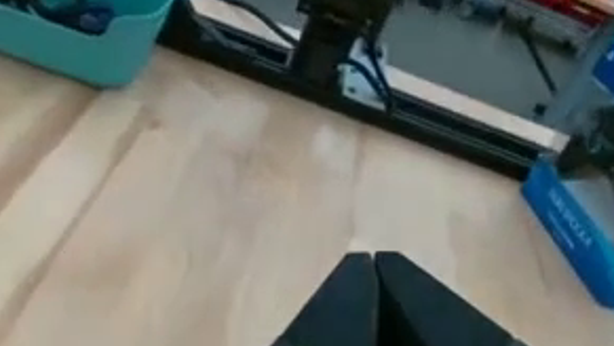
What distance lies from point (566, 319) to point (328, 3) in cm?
36.1

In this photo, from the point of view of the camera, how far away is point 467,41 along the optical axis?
11.884 feet

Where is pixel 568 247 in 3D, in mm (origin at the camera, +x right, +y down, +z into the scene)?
(235, 67, 616)

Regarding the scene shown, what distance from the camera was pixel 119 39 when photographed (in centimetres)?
54.4

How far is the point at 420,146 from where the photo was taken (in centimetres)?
70.2

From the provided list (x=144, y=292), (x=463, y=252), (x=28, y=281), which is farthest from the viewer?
(x=463, y=252)

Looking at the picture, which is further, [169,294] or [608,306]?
[608,306]

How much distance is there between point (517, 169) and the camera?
0.71 meters

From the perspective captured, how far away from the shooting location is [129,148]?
1.709 ft

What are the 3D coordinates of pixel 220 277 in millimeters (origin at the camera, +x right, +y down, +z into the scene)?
(-56, 67, 442)

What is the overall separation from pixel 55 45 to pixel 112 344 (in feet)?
0.93

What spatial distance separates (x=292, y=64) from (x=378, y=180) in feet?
0.52

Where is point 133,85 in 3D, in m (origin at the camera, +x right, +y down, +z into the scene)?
(-0.152, -0.077, 0.599)

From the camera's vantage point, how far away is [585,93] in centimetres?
63.7

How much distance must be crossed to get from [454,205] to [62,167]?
342 mm

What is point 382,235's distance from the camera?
546 millimetres

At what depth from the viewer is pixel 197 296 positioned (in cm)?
42.2

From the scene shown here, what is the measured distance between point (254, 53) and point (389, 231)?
0.24 meters

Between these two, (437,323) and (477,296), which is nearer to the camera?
(437,323)

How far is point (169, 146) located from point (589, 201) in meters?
0.37

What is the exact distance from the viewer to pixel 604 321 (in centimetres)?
55.7

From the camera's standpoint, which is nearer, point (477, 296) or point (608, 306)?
point (477, 296)

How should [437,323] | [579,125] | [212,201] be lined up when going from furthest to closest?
[579,125]
[212,201]
[437,323]
